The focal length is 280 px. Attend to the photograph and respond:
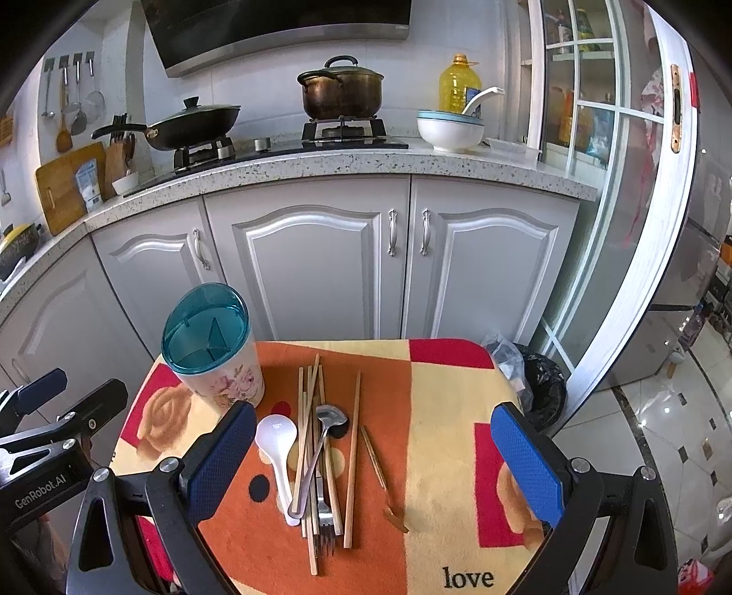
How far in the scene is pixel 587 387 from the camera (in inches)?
22.41

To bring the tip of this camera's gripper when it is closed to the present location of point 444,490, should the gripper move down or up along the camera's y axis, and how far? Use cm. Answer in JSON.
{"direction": "down", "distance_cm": 14.9}

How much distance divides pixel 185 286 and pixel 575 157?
3.782 feet

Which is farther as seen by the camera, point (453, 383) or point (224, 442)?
point (453, 383)

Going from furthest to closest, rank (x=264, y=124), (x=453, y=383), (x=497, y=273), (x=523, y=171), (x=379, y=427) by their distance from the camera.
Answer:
(x=264, y=124)
(x=497, y=273)
(x=523, y=171)
(x=453, y=383)
(x=379, y=427)

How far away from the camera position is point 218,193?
19.24 inches

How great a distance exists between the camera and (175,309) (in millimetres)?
303

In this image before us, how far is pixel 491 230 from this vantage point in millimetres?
576

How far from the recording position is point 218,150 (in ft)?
1.66

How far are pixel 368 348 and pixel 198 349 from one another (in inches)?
9.84

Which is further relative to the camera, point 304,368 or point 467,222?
point 467,222

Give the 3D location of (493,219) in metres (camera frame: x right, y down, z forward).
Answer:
(0.280, -0.237, 0.557)

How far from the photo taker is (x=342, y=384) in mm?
389

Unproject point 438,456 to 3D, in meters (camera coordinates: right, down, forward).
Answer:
(0.082, 0.155, 0.303)

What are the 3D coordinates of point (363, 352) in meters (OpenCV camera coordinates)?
(-0.008, 0.041, 0.433)

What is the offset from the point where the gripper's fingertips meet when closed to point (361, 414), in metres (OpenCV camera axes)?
(-0.011, 0.079, 0.223)

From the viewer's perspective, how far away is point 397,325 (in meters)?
0.76

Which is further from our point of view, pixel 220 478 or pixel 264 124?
pixel 264 124

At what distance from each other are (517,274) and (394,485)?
0.61m

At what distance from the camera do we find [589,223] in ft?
1.76

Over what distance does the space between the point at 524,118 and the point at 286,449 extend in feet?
4.22

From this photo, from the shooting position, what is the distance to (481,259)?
2.057ft

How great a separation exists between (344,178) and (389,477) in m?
0.51

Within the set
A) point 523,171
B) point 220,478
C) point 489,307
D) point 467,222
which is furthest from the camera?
point 489,307

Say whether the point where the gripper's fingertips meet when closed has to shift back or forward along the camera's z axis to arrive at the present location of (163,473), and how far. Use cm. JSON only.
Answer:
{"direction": "back", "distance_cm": 7.1}

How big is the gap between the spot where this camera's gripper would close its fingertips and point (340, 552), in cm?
21.7

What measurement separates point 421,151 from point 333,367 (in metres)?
0.45
